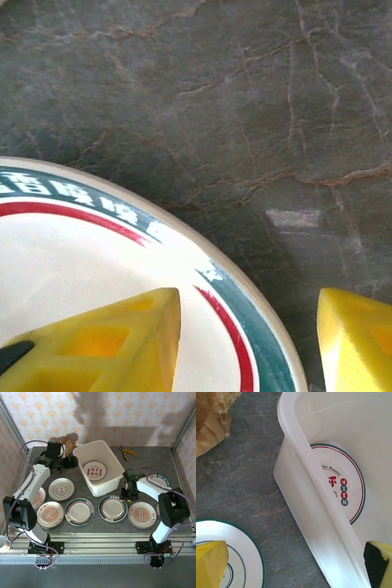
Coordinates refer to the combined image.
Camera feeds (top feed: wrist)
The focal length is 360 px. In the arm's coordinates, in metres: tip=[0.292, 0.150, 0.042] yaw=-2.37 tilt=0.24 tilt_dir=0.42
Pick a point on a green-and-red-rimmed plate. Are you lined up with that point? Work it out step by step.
Green-and-red-rimmed plate: pixel (47, 266)
Where the gripper would land: (258, 281)
Offset right in the picture: about -0.083 m
Offset up in the picture: about -0.015 m (measured in the arm's xy plane; from this camera angle, the point appears above the landing spot)
Picture right, in the arm's axes = (cos(yaw), sin(yaw)) = (cos(-2.37), sin(-2.37)) = (-0.717, -0.697)
Picture up, in the arm's axes = (-sin(yaw), cos(yaw)) = (0.697, -0.717)
Move = offset right * picture right + offset up * picture up = -0.083 * (-0.717, -0.697) + (-0.015) * (0.697, -0.717) = (0.049, 0.069) m
Target = tip + move = (0.292, 0.150) + (0.049, 0.069) = (0.341, 0.219) m
Length of the move = sqrt(0.049^2 + 0.069^2) = 0.085 m
Lined up (within 0.02 m)? 0.085 >= 0.02, so no
